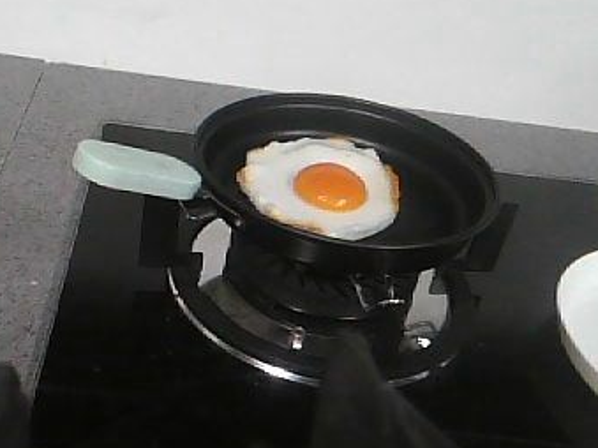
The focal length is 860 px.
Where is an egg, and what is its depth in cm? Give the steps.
Location: (327, 186)
Edge pixels: (246, 161), (397, 205)
Apparent size = √((397 - 246)² + (205 - 161)²) = 157 px
Actual size ≈ 8.6 cm
Depth = focal length · actual size / apparent size = 860 · 8.6 / 157 = 47.1 cm
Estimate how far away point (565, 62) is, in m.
0.71
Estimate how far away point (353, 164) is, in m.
0.49
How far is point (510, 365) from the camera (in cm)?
48.0
